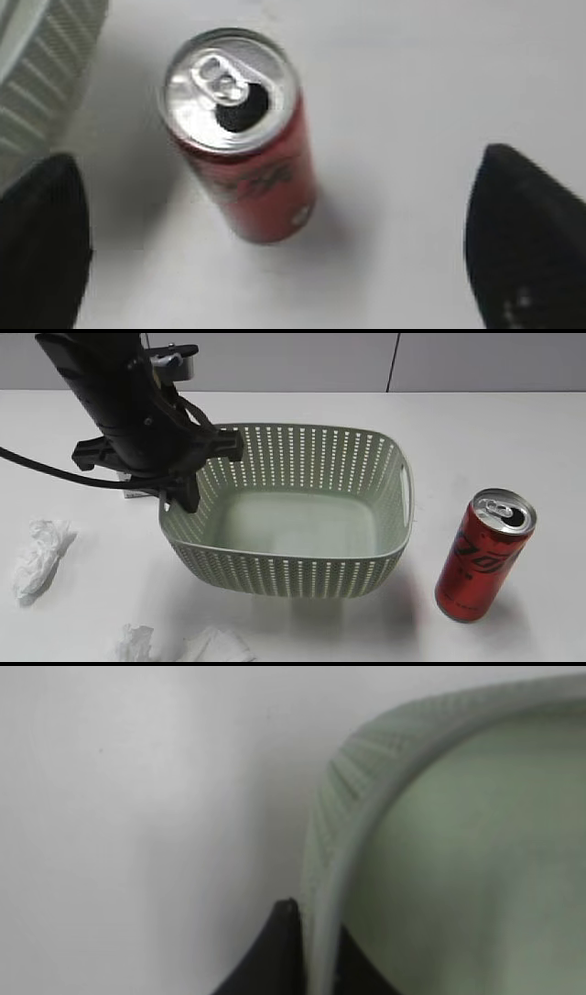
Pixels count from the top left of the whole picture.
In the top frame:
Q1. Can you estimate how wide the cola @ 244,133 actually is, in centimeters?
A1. Around 5.0 cm, I'd say.

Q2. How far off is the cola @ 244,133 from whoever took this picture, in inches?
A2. It's roughly 10.4 in from the lens.

